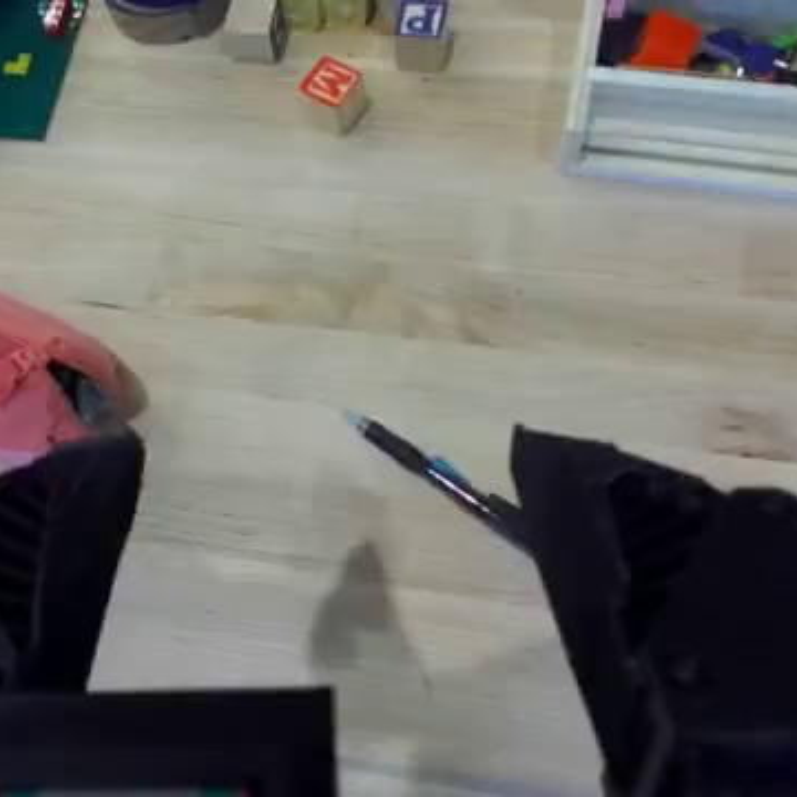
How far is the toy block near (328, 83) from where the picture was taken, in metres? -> about 0.484 m
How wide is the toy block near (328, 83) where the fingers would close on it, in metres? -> about 0.041 m
